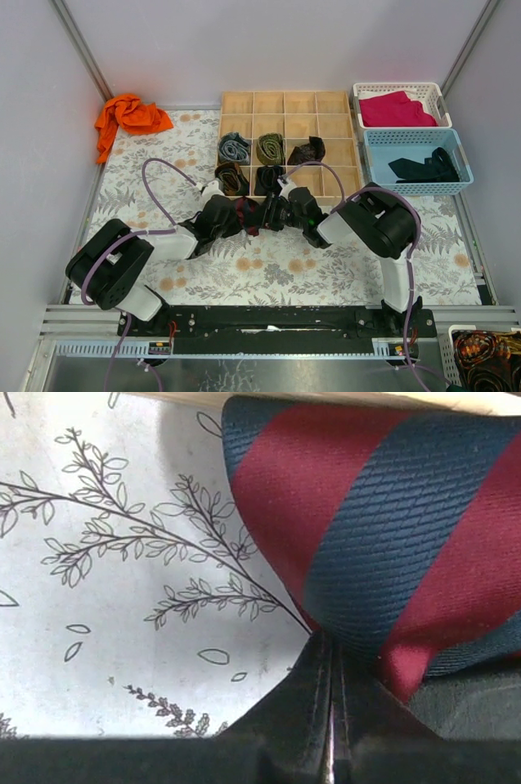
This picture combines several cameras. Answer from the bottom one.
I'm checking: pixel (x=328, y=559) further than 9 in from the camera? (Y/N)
N

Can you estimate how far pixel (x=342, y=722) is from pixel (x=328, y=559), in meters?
It's about 0.034 m.

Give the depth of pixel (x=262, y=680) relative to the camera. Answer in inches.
5.8 in or so.

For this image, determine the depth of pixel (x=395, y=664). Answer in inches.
Approximately 4.2 in.

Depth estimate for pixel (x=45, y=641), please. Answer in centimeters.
I'd say 12.8 cm.

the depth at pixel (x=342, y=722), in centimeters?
Looks like 8.4 cm.

